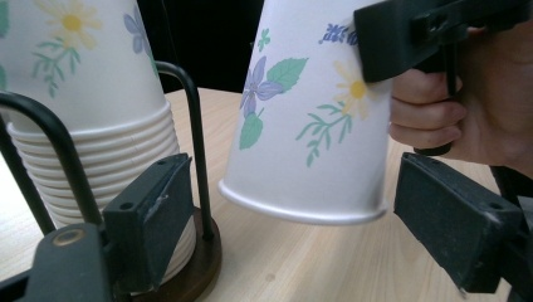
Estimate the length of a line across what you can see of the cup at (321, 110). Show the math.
True span ≈ 5.6 cm
Endpoints: (239, 108), (388, 113)
Span in the image = √((388 - 239)² + (113 - 108)²) = 149 px
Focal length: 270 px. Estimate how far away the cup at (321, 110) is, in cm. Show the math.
Distance from the camera = focal length · true span / span in the image = 270 · 5.6 / 149 = 10.1 cm
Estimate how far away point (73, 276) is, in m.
0.049
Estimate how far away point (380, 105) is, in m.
0.097
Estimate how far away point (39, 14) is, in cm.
9.8
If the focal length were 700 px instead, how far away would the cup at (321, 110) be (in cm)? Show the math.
Distance from the camera = focal length · true span / span in the image = 700 · 5.6 / 149 = 26.3 cm
